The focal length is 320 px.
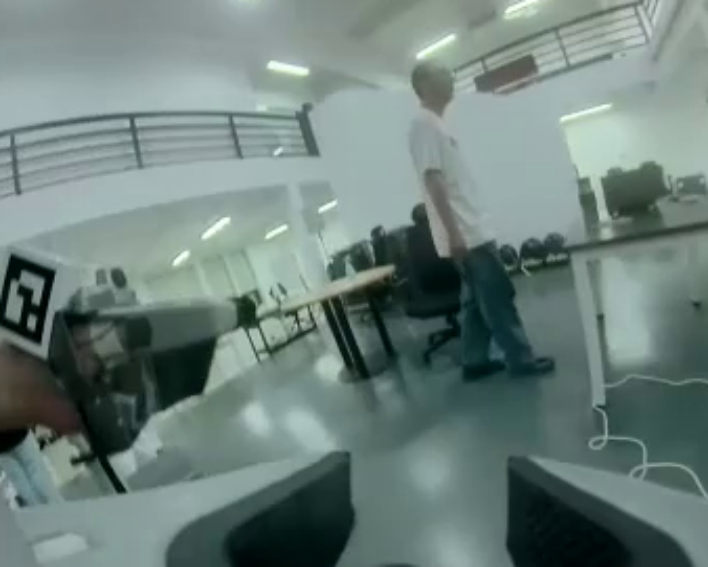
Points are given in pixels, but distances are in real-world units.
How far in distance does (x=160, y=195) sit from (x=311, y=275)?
238.1cm

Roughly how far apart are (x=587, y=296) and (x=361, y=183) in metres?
4.447

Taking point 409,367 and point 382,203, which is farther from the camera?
point 382,203

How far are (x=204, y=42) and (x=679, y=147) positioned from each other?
720.5 centimetres

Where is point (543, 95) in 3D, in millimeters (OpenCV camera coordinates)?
(2351, -2536, 3277)

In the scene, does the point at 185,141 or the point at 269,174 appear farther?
the point at 269,174

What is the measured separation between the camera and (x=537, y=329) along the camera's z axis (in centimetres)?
187.2

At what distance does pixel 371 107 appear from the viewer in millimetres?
4672

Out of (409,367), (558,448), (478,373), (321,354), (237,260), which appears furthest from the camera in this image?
(237,260)

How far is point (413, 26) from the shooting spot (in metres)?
4.503

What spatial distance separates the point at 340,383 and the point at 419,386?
0.808 metres

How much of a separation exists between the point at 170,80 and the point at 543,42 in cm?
563.6

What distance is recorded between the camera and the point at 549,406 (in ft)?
3.757

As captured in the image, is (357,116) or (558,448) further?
(357,116)

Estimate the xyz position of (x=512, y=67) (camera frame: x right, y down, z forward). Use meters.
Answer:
(2.382, -3.573, 4.105)

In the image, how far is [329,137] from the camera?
5291 mm

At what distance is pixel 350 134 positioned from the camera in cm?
501.0

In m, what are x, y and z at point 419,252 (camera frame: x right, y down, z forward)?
(0.521, -0.255, 2.473)

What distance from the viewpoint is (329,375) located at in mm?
2783

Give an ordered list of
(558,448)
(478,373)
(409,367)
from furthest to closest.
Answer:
(409,367), (478,373), (558,448)

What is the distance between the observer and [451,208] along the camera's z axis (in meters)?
1.434

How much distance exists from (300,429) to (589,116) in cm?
565.8

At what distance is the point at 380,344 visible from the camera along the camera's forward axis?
9.950ft
